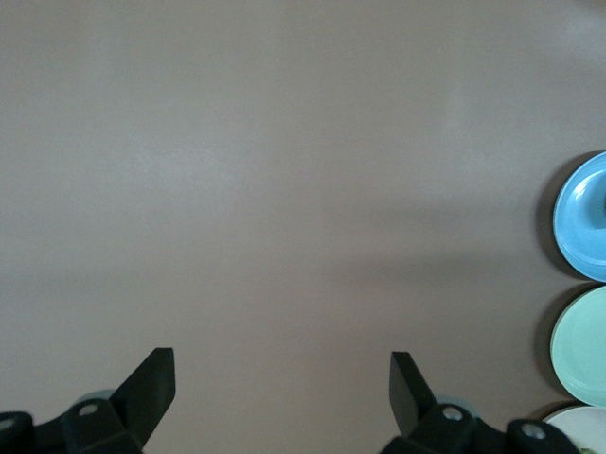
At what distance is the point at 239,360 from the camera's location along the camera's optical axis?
0.58m

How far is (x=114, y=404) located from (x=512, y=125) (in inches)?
23.40

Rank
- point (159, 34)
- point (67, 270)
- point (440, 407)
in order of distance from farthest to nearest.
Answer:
point (67, 270)
point (159, 34)
point (440, 407)

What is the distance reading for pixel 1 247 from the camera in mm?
554

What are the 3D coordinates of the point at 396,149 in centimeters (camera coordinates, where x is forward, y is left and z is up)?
(53.9, -13.3, 11.9)

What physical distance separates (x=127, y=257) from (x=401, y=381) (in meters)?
0.52

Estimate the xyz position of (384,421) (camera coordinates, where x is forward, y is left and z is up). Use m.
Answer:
(0.589, -0.128, -0.308)

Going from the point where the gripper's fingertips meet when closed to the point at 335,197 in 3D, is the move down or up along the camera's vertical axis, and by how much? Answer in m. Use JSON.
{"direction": "up", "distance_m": 0.113}

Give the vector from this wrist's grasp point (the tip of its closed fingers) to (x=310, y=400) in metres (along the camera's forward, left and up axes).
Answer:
(0.421, -0.017, -0.209)

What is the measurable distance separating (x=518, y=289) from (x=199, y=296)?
0.49 metres

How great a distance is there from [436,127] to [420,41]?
0.12m

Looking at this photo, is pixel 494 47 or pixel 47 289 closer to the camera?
pixel 494 47

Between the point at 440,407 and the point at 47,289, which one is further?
the point at 47,289

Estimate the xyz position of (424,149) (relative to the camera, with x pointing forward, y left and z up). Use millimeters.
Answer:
(539, -175, 120)

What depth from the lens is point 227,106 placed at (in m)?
0.53

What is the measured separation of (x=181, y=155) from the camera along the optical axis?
0.54m

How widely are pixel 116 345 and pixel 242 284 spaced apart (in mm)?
225

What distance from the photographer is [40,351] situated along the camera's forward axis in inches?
22.60

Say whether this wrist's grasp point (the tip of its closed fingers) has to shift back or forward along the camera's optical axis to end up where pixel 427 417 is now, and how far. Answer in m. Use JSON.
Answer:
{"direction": "back", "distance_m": 0.059}

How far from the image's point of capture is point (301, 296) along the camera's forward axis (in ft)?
1.85

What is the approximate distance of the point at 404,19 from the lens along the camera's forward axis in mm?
517

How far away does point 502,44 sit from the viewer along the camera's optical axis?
521 millimetres

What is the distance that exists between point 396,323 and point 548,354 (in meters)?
0.25

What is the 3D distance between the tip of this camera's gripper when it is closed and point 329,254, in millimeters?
396

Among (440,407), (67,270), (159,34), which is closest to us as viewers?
(440,407)

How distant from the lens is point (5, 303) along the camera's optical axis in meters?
0.56

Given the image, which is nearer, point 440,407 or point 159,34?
point 440,407
